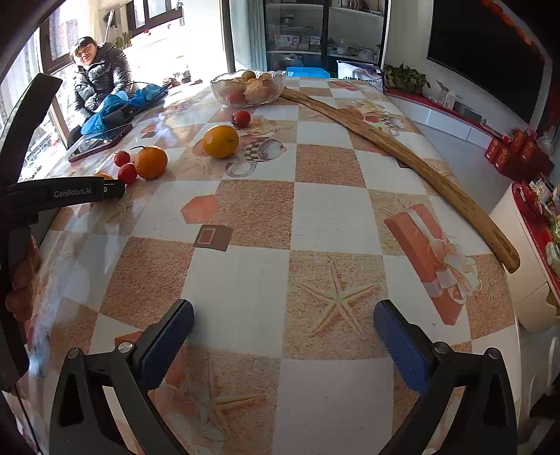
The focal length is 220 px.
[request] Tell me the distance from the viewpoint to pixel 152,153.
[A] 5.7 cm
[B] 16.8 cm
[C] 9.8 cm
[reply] B
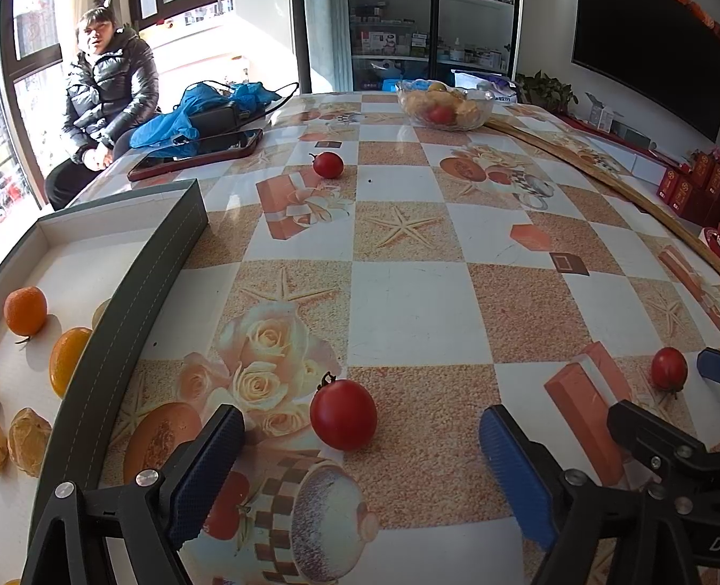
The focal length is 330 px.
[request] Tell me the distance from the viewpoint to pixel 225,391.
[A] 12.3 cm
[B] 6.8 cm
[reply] A
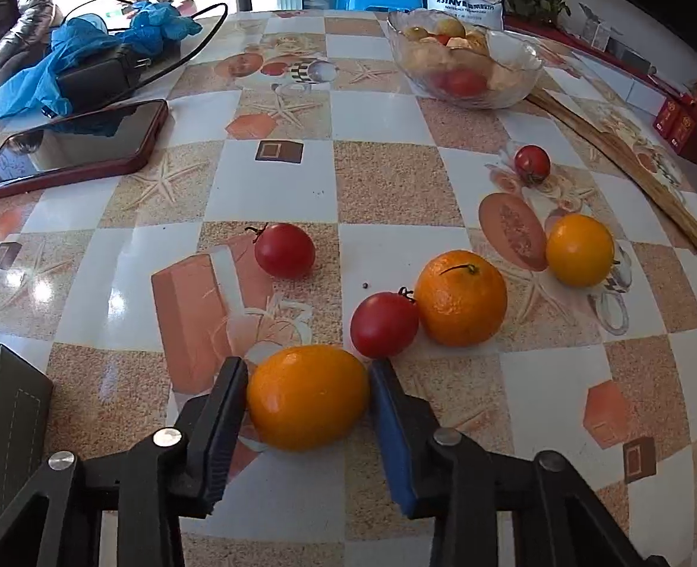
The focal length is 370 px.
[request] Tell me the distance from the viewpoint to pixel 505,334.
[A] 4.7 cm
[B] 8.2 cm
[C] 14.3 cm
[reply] C
